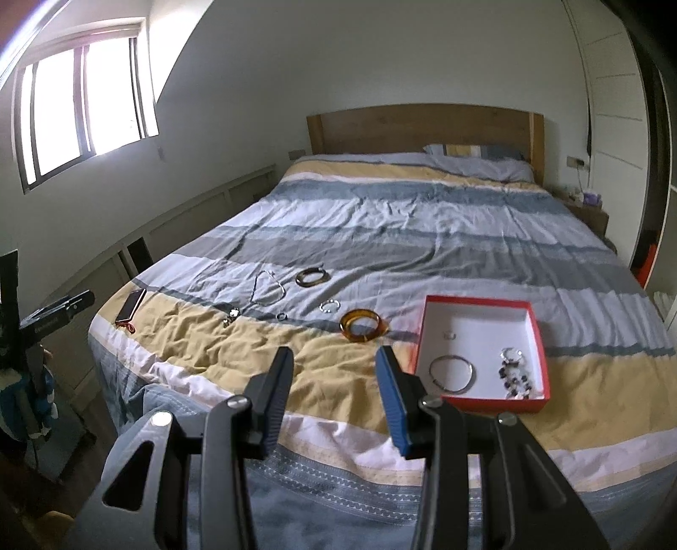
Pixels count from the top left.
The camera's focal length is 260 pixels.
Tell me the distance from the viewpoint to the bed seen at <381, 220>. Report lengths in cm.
86.7 centimetres
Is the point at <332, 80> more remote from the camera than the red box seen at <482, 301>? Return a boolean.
true
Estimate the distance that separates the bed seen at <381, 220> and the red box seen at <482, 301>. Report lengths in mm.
527 millimetres
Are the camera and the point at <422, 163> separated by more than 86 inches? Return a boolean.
false
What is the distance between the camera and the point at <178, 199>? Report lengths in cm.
140.8 centimetres
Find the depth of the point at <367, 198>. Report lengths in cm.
113.2 centimetres
